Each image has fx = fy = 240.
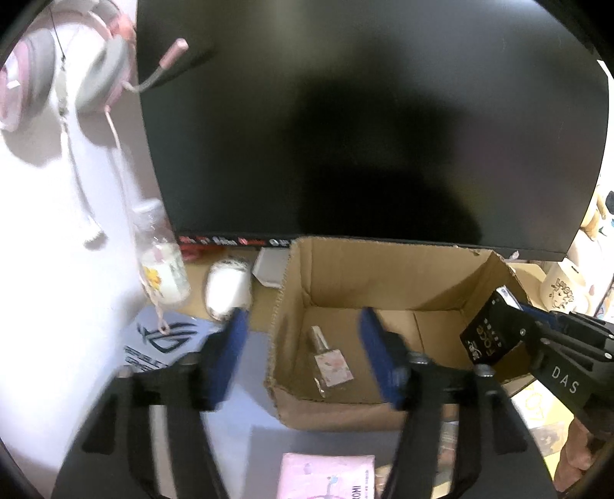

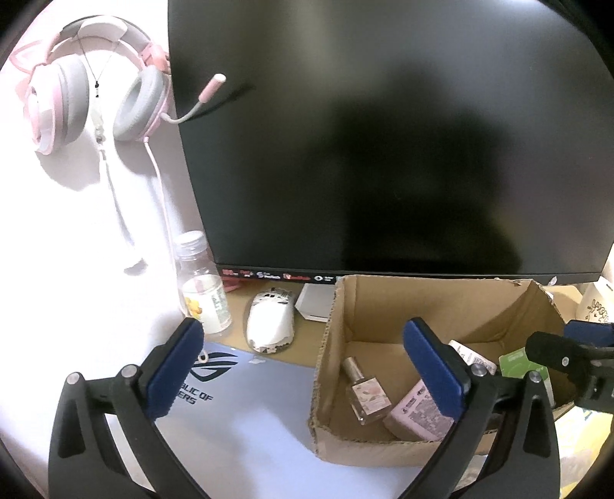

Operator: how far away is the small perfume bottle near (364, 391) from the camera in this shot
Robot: 7.4 inches
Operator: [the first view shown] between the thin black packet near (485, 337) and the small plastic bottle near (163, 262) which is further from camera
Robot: The small plastic bottle
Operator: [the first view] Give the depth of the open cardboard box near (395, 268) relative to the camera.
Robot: 9.2 inches
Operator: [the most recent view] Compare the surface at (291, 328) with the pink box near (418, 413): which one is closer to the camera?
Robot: The pink box near (418, 413)
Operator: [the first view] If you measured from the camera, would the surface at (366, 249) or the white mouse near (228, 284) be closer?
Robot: The surface at (366, 249)
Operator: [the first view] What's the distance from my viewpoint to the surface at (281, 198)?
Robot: 8.5 inches
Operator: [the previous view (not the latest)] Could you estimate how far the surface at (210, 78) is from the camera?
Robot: 5.7 inches
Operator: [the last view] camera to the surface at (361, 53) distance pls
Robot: 4.9 inches
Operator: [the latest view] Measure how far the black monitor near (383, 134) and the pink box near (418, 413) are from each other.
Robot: 8.8 inches
